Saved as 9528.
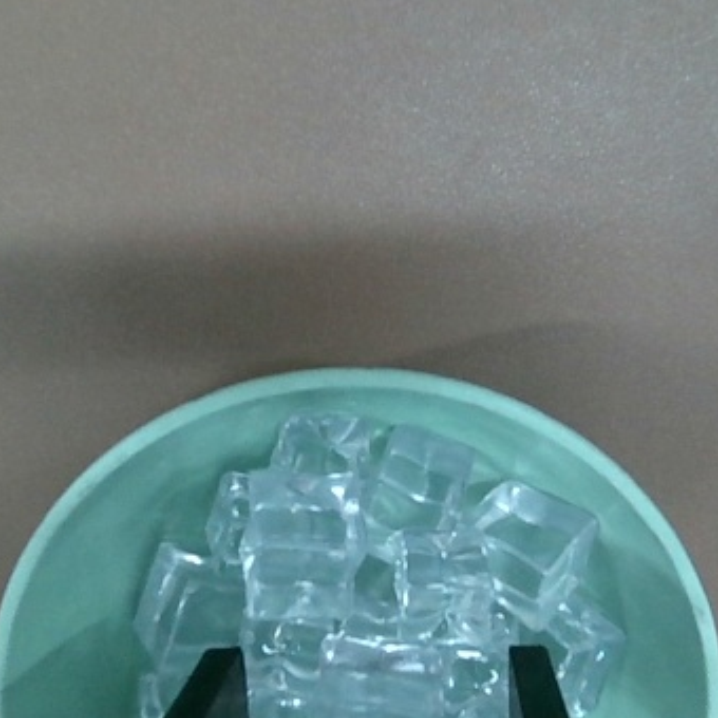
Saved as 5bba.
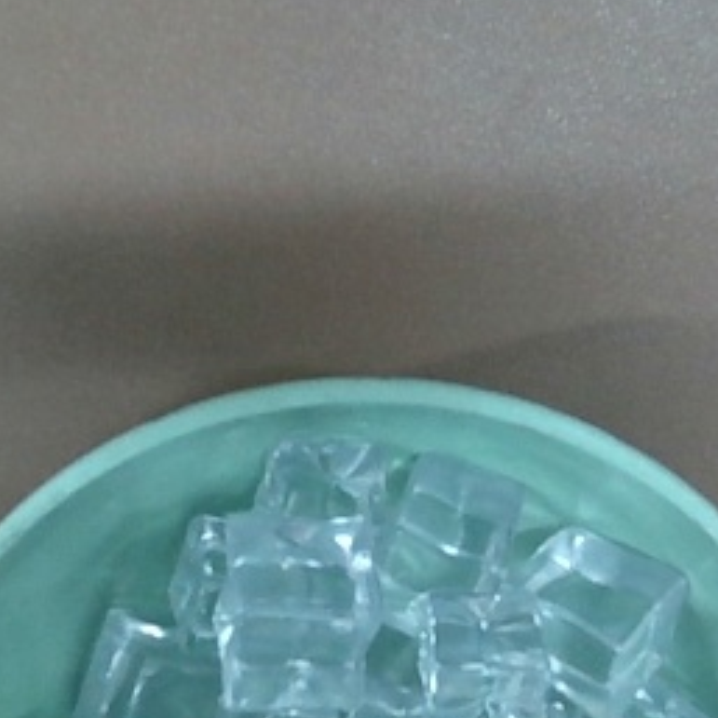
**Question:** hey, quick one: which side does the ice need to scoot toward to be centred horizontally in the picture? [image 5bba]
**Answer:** left

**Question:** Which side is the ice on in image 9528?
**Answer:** right

